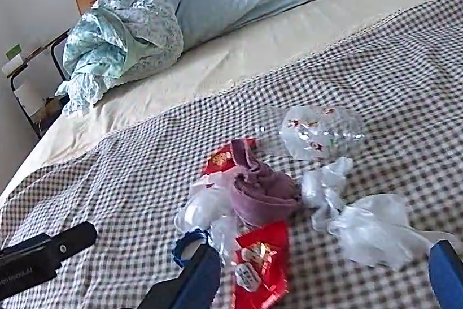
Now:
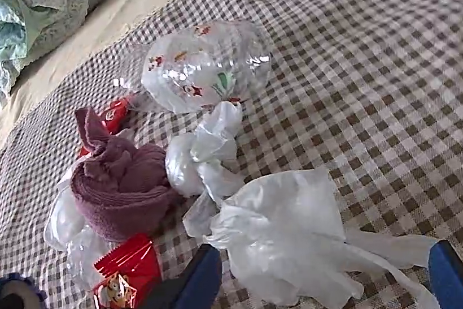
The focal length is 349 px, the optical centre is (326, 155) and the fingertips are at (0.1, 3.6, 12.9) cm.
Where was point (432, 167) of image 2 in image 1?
[453, 207]
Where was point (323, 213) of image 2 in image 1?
[402, 216]
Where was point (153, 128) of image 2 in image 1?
[274, 165]
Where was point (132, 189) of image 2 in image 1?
[275, 195]
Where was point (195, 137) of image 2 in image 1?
[323, 173]
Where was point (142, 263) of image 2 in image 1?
[277, 239]
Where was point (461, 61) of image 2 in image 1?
out of view
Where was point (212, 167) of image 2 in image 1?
[334, 191]
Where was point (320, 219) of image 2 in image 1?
[400, 219]
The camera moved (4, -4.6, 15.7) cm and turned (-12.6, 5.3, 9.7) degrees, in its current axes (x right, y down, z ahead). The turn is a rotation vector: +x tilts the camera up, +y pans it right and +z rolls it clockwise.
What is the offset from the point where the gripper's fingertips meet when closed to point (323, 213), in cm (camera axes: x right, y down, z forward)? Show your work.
Match in image 1: (402, 216)
Lens distortion: small
With the camera's turn undone = (402, 216) rotated by (12.6, -5.3, -9.7) degrees = (371, 128)
Parallax in y = 128 - 213 = -85 px
Pixels from centre = 128 - 155 = -27 px
Depth = (focal length * move down - pixels from centre * move ahead) / parallax = (349 * (-4.6) - (-27) * 15.7) / (-85) = (-1605.4 - (-423.9)) / (-85) = -1181.5 / (-85) = 13.9 cm
Right of the camera = (x - centre x) * depth / focal length = (323 - 326) * 13.9 / 349 = -0.1 cm
Down from the camera = (y - centre y) * depth / focal length = (213 - 155) * 13.9 / 349 = 2.3 cm
Offset = (right, down, depth) - fingertips = (-0.1, 2.3, 13.9) - (0.1, 3.6, 12.9) = (-0.2, -1.3, 1.0) cm
Would closing now pinch that exact spot? maybe
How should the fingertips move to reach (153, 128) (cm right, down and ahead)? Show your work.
Match in image 1: (274, 165)
Lens distortion: too large to triangulate
Depth ≈ 28.4 cm
Right of the camera ≈ -15.5 cm
Down from the camera ≈ -2.4 cm
Offset = (right, down, depth) - fingertips = (-15.5, -2.4, 28.4) - (0.1, 3.6, 12.9) = (-15.6, -6.0, 15.5) cm
Would closing now pinch that exact spot? no
